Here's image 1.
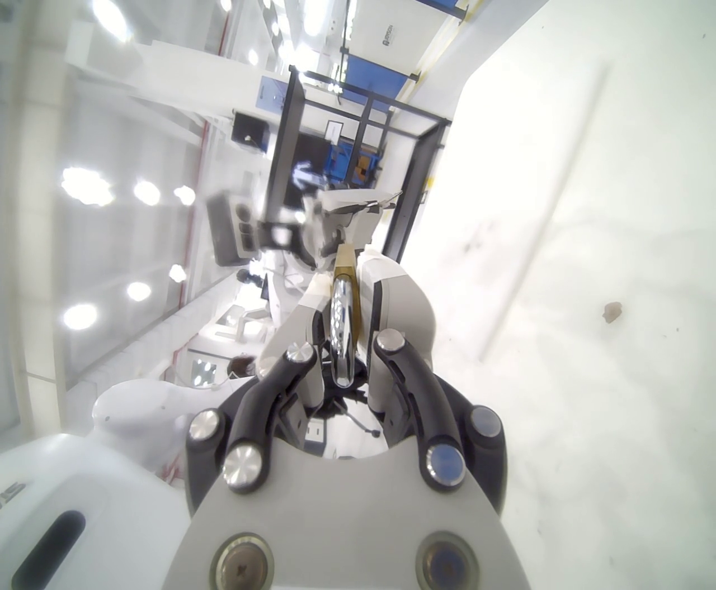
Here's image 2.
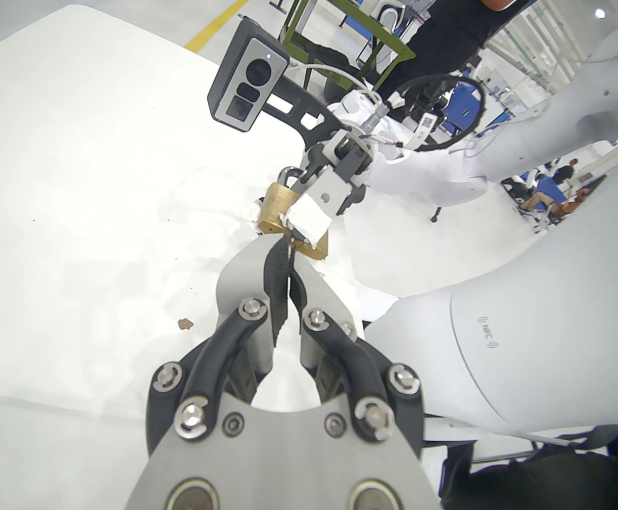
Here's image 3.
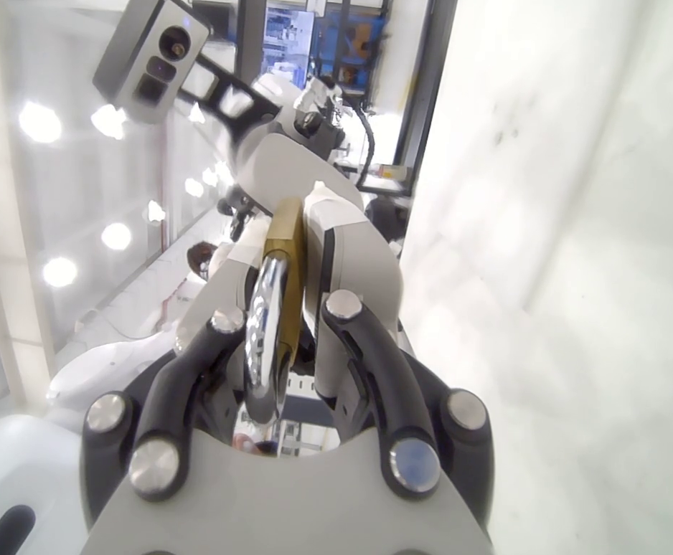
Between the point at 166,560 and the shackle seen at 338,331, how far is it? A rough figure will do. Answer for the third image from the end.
0.3m.
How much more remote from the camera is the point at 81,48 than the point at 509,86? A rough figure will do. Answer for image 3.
2.9m.
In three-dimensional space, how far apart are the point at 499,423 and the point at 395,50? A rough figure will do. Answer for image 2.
1.8m.
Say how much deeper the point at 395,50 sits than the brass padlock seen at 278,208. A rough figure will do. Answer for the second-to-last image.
1.3m.
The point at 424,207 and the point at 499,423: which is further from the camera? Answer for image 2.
The point at 424,207.
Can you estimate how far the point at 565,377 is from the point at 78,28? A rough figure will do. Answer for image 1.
4.8m.
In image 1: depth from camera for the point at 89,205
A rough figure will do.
3.1m.
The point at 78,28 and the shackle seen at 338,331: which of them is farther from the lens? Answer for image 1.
The point at 78,28.
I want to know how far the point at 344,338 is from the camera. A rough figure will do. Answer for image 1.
0.1m.
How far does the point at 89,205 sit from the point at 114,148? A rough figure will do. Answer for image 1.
0.8m.
